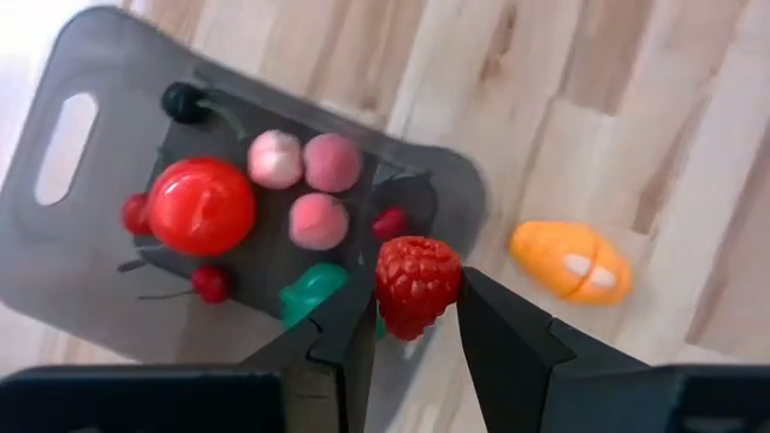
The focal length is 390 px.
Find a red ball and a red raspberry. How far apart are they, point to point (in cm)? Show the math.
Red ball: at (201, 205), depth ≈ 20.1 cm
Red raspberry: at (418, 283), depth ≈ 9.9 cm
Gap in the image plane ≈ 10.7 cm
Depth gap = 20.1 − 9.9 = 10.2 cm
Distance = √(gap in the image plane² + depth gap²) = √(10.7² + 10.2²) = 14.8 cm
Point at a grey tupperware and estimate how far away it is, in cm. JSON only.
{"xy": [110, 277], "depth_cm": 25.2}
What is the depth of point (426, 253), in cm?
10.3
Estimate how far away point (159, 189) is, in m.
0.207
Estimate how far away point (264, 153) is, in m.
0.215
